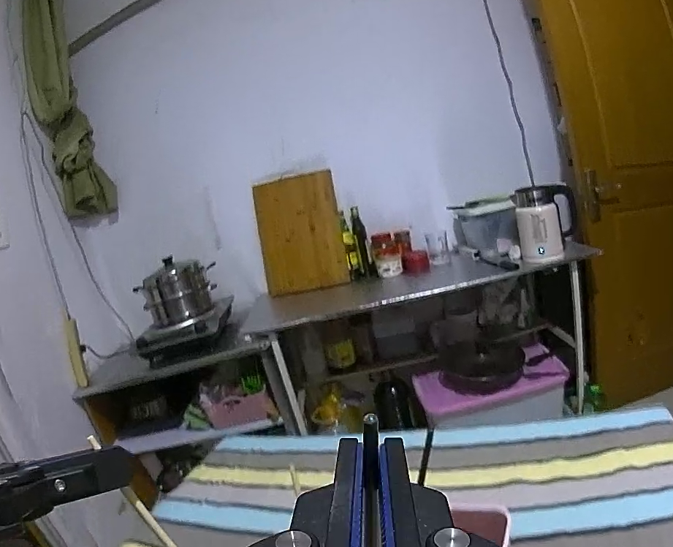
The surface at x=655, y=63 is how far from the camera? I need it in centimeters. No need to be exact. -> Its depth is about 128 centimeters.
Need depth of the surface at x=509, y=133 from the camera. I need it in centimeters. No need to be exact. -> The surface at x=509, y=133 sits about 168 centimeters away.
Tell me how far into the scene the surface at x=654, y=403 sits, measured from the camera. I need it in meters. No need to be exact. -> That's 1.48 meters.
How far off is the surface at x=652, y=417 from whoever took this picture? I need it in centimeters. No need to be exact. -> Estimated at 50 centimeters.
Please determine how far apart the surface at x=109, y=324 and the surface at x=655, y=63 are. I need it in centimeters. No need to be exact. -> Close to 242 centimeters.
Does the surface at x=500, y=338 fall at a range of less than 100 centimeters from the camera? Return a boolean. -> false
